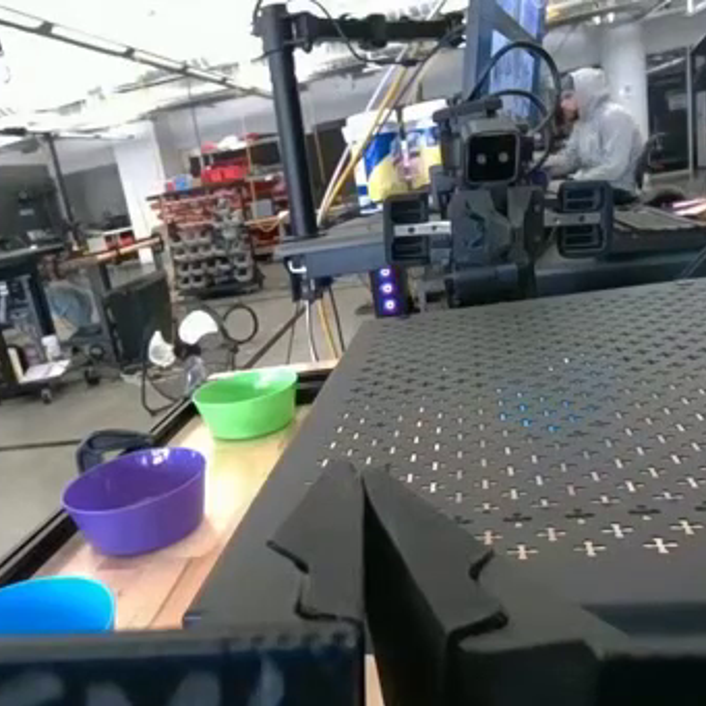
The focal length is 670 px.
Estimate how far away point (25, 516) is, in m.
2.413
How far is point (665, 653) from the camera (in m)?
0.036
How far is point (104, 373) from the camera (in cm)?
369.2
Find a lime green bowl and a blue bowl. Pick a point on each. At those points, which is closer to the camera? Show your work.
Lime green bowl: pixel (243, 413), depth ≈ 61.9 cm
Blue bowl: pixel (40, 607), depth ≈ 39.7 cm
Depths: 39.7 < 61.9
Closer to the camera: blue bowl
